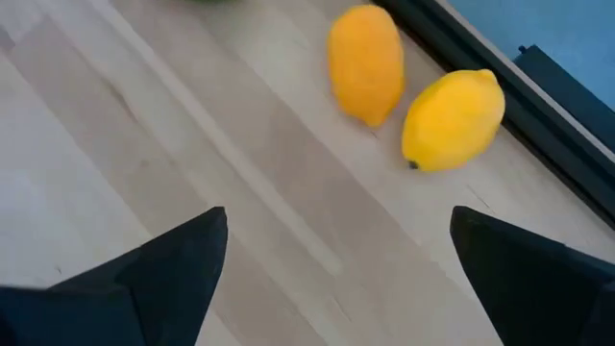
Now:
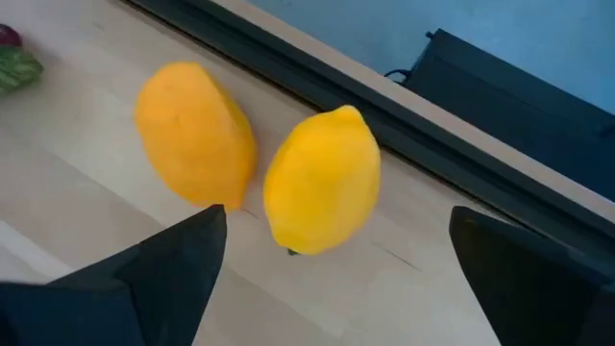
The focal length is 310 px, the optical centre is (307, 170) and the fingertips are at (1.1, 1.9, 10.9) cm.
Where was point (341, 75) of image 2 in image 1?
[482, 46]
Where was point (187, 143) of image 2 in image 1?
[368, 63]
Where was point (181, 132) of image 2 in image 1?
[365, 54]
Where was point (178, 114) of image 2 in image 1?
[366, 42]
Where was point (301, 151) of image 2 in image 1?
[448, 92]
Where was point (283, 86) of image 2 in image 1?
[433, 45]
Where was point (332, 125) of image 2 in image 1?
[478, 80]
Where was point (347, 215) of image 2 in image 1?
[468, 146]
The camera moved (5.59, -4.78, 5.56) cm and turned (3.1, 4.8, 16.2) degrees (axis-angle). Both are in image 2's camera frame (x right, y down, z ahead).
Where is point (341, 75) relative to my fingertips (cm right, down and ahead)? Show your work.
In image 1: (482, 46)
Lens distortion: small
With the camera's turn undone = (482, 46) rotated by (-3.1, -4.8, -16.2) degrees = (410, 32)
Parallax in x = 410 - 341 = 69 px
Pixels from centre = 410 - 307 = 103 px
Depth = (focal length × move right - pixels from centre × move ahead) / parallax = (310 × 5.59 - 103 × 5.56) / 69 = (1732.9 - 572.68) / 69 = 1160.22 / 69 = 16.8 cm
Right of the camera = (x - centre x) × depth / focal length = (341 - 307) × 16.8 / 310 = 1.8 cm
Down from the camera = (y - centre y) × depth / focal length = (75 - 170) × 16.8 / 310 = -5.1 cm
Offset = (right, down, depth) - fingertips = (1.8, -5.1, 16.8) - (1.1, 1.9, 10.9) = (0.7, -7.0, 5.9) cm
Between the fingers? no
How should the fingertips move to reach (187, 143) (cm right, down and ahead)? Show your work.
In image 1: (368, 63)
Lens distortion: small
With the camera's turn undone = (368, 63) rotated by (-3.1, -4.8, -16.2) degrees = (312, 73)
Parallax in x = 312 - 187 = 125 px
Pixels from centre = 312 - 307 = 5 px
Depth = (focal length × move right - pixels from centre × move ahead) / parallax = (310 × 5.59 - 5 × 5.56) / 125 = (1732.9 - 27.8) / 125 = 1705.1 / 125 = 13.6 cm
Right of the camera = (x - centre x) × depth / focal length = (187 - 307) × 13.6 / 310 = -5.3 cm
Down from the camera = (y - centre y) × depth / focal length = (143 - 170) × 13.6 / 310 = -1.2 cm
Offset = (right, down, depth) - fingertips = (-5.3, -1.2, 13.6) - (1.1, 1.9, 10.9) = (-6.4, -3.1, 2.7) cm
Between the fingers? no
